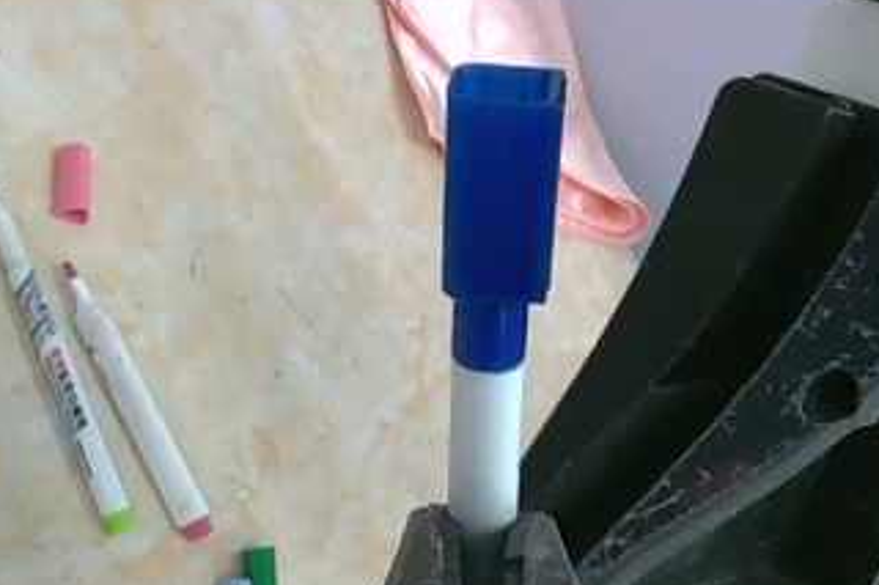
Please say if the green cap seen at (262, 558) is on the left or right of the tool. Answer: I'm going with left.
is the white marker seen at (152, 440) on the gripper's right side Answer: no
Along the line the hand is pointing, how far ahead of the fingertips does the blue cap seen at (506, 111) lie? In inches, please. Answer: 0.4 in along the approach axis.
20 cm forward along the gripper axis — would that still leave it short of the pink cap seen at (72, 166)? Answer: yes
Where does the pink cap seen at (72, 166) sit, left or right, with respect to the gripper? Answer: Left!
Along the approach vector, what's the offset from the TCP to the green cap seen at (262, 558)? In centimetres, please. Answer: About 13.7 cm along the axis.
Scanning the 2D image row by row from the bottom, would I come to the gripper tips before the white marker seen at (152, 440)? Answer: Yes.
